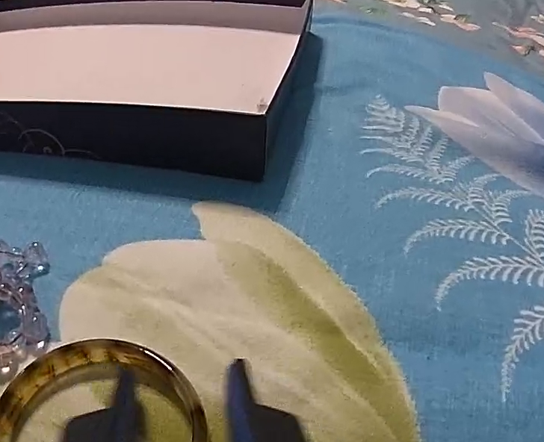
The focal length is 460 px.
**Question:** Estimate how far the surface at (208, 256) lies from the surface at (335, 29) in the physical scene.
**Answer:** 22.5 cm.

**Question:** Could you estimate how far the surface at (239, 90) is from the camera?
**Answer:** 24.6 cm.

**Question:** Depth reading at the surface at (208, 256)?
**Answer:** 16.0 cm.

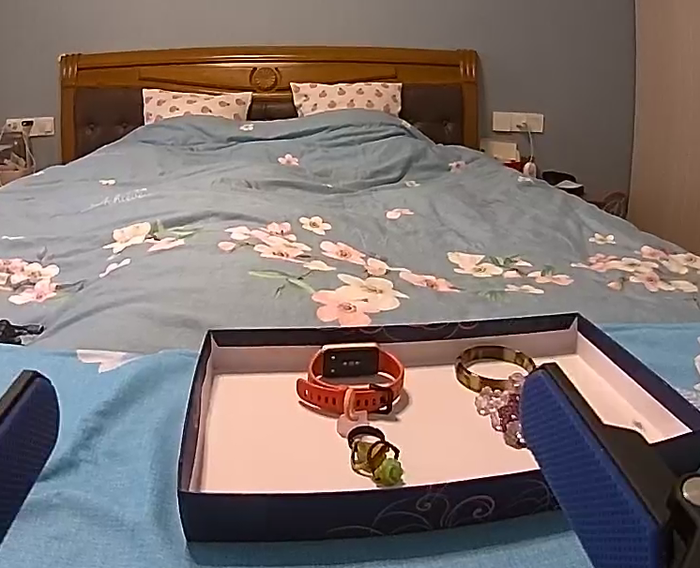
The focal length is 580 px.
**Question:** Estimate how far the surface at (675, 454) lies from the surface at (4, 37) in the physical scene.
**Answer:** 280.5 cm.

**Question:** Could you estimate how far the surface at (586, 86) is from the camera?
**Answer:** 244.4 cm.

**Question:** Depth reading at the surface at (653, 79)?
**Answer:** 230.2 cm.

